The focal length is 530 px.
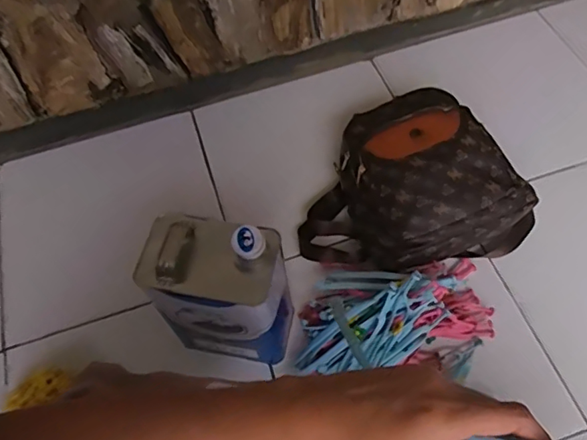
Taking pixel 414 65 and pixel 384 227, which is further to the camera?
pixel 414 65

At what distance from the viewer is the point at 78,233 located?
95.4 centimetres

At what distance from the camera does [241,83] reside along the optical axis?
105.1cm

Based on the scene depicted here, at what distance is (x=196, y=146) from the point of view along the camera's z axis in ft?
3.284

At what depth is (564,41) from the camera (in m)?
1.147

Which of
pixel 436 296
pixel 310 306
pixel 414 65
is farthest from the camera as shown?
pixel 414 65

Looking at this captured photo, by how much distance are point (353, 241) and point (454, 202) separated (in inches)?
7.19

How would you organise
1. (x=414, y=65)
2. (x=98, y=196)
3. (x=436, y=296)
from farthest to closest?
(x=414, y=65) > (x=98, y=196) > (x=436, y=296)

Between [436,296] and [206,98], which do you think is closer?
[436,296]

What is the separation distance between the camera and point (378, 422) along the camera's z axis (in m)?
0.278

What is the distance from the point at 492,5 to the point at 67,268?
0.987 meters

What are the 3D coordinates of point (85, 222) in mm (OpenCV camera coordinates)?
(-379, 4, 962)

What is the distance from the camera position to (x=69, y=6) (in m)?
0.845

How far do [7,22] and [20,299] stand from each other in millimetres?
453

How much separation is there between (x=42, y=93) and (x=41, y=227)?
241 mm

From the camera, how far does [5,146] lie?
984 mm

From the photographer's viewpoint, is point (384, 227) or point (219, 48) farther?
point (219, 48)

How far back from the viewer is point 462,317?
0.785 m

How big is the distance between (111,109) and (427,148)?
597 millimetres

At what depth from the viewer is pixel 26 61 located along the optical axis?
0.895 m

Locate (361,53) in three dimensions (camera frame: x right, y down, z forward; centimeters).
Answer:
(13.9, -34.0, 107.9)

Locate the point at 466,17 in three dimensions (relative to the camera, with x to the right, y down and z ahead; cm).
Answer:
(36.1, -42.3, 109.9)

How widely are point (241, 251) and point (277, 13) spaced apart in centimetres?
55.1
